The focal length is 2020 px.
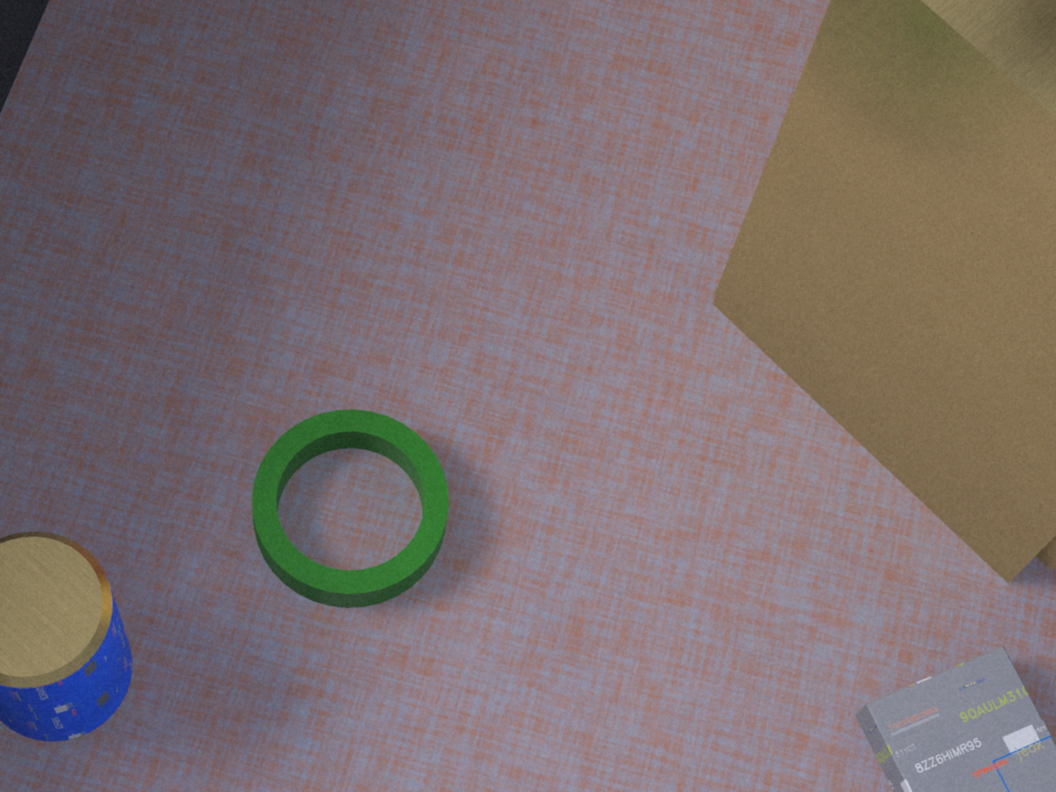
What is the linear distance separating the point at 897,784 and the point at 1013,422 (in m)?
0.195

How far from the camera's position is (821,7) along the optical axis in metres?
1.212

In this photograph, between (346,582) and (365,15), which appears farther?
(365,15)

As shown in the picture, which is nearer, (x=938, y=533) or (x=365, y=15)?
(x=938, y=533)

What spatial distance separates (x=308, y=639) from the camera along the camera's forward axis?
3.381 ft

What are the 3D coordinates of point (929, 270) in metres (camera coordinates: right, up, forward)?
(0.186, 0.058, 0.936)

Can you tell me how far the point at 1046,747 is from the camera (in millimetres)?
1017

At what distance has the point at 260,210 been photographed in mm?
1125

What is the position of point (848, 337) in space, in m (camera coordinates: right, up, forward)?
(0.164, 0.030, 1.034)

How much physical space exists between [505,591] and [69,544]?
237 mm

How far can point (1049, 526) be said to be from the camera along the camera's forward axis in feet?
3.297

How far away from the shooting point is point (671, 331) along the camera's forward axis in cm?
111.8

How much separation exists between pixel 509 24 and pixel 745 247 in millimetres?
230

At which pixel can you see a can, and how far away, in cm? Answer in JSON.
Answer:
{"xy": [58, 639], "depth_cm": 90.7}

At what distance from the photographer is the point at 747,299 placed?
3.582 feet

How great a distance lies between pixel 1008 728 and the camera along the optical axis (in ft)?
3.344

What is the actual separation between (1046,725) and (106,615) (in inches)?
19.06

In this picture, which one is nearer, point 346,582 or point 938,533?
point 346,582
